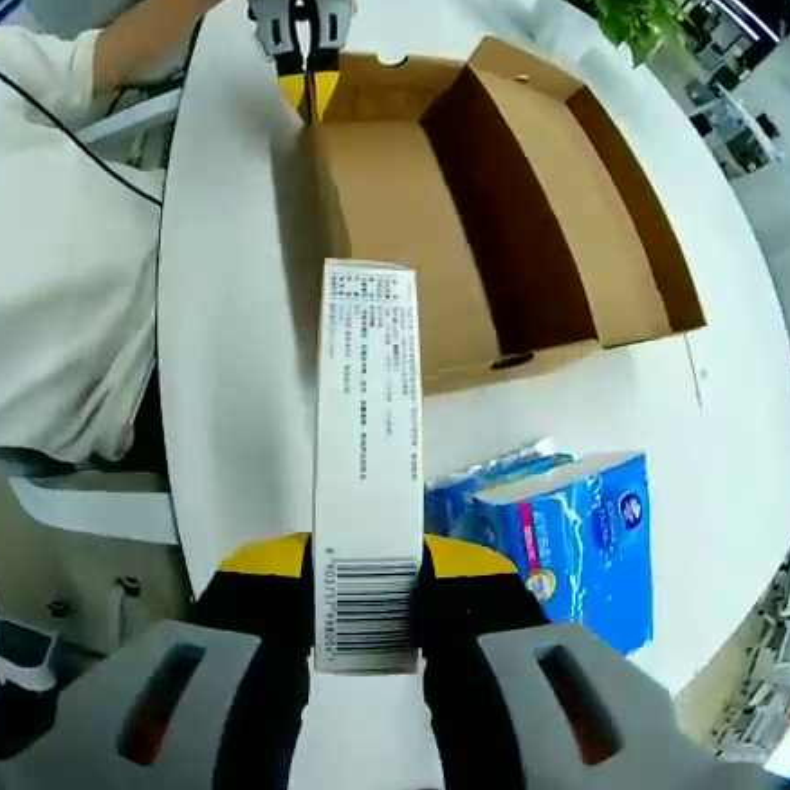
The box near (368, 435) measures 2.6 cm across.
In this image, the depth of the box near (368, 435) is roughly 9.5 cm.
